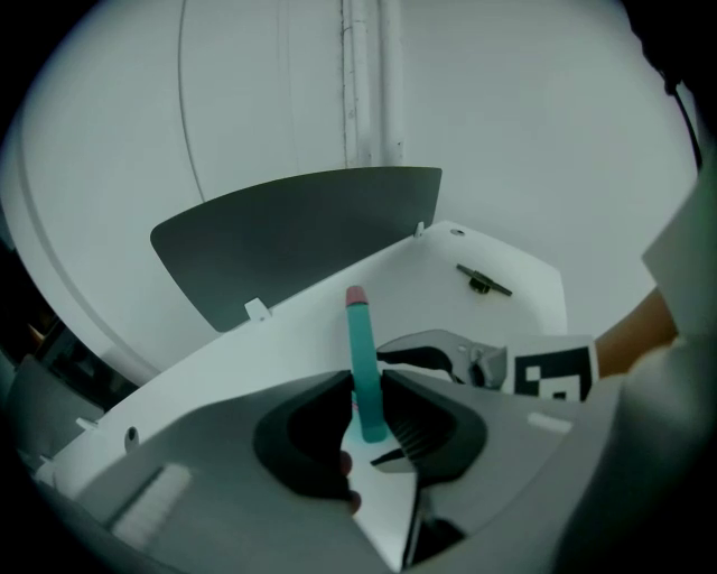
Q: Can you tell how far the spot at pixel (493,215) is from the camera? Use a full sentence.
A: The depth of the spot at pixel (493,215) is 56.3 centimeters.
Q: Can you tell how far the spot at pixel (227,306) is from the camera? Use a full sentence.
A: The depth of the spot at pixel (227,306) is 26.4 centimeters.
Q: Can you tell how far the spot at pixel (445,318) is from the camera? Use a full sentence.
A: The depth of the spot at pixel (445,318) is 32.4 centimeters.
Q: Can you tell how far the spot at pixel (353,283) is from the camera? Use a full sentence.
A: The depth of the spot at pixel (353,283) is 40.8 centimeters.
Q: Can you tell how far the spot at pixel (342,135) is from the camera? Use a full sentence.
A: The depth of the spot at pixel (342,135) is 48.7 centimeters.
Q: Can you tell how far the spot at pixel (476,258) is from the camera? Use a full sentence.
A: The depth of the spot at pixel (476,258) is 49.2 centimeters.
